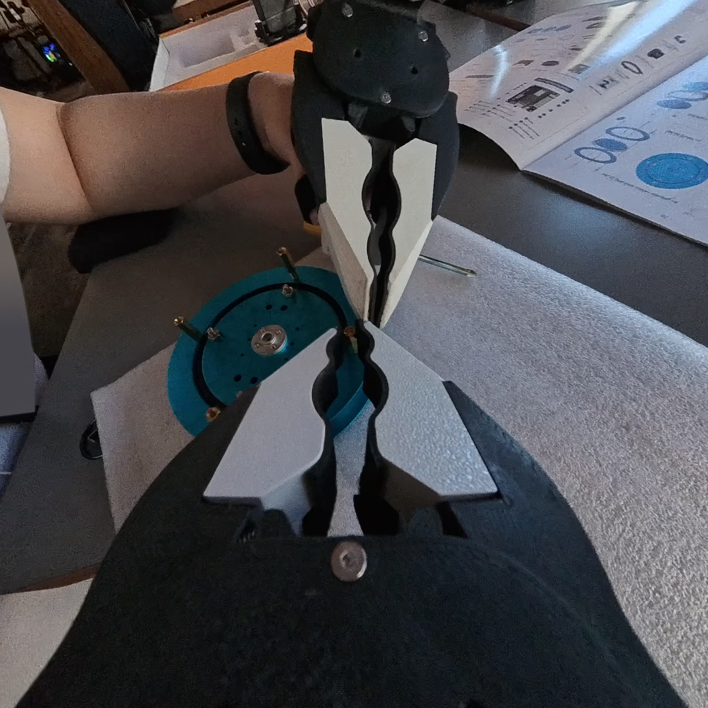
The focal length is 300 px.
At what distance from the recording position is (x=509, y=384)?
153mm

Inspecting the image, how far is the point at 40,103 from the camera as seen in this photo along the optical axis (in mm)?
249

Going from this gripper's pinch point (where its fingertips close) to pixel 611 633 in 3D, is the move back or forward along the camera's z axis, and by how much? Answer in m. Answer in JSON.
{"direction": "back", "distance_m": 0.108}

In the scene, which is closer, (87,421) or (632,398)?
(632,398)

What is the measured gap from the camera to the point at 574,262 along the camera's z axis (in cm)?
18.8

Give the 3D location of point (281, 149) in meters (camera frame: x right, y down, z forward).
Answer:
(-0.051, -0.145, 0.211)

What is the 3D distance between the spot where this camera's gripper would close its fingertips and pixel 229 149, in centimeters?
20.2

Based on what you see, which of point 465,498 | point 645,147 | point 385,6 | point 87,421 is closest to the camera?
point 465,498

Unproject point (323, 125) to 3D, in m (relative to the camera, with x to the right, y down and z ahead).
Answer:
(-0.015, -0.111, 0.144)

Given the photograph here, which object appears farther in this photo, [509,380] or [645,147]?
[645,147]

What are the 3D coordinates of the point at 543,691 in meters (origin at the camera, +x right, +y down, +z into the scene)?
(0.024, 0.043, 0.038)

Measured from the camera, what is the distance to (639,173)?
0.698 feet

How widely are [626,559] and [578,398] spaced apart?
0.212 feet

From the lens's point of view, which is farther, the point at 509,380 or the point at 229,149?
the point at 229,149

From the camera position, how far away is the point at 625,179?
21.4cm

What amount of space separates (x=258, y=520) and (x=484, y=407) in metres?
0.124

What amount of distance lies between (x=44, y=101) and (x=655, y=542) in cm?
49.5

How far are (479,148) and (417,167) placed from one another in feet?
0.571

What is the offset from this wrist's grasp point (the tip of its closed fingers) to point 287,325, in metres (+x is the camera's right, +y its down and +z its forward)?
(-0.037, -0.004, 0.019)

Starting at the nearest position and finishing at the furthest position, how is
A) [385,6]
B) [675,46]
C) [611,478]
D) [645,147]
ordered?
[611,478] < [385,6] < [645,147] < [675,46]

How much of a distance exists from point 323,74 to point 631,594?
250mm

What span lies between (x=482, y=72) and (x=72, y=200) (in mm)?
445

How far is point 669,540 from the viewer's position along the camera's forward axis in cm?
11.2

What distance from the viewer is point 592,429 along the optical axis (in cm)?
13.6

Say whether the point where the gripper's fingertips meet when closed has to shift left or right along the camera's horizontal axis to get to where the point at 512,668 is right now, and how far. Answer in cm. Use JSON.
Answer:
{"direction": "right", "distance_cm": 2.3}

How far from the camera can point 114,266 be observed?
0.984ft

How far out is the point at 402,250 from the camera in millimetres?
154
